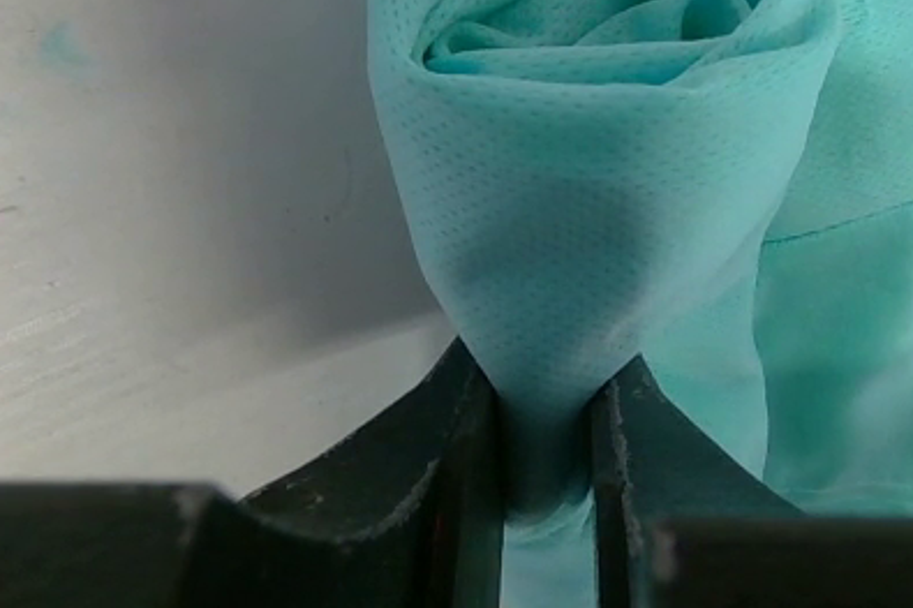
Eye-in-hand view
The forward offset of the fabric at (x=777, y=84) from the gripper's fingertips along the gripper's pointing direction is 0.7 cm.
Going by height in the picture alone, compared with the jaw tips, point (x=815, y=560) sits lower.
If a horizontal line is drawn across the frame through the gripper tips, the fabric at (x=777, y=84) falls above it.
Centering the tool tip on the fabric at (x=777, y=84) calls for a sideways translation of 3.0 cm to the right.
